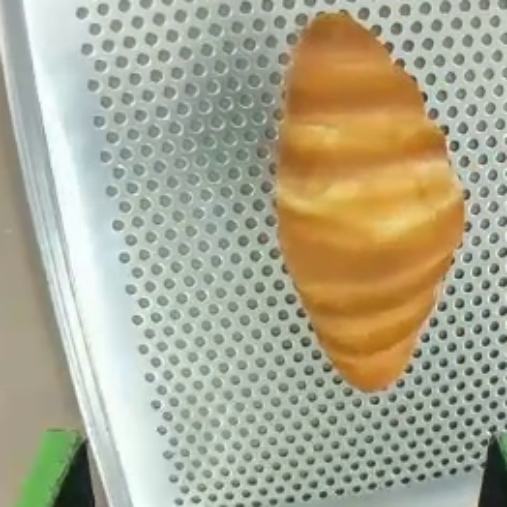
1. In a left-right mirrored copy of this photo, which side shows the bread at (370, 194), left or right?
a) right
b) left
b
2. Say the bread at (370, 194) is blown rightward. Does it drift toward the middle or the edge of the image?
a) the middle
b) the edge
b
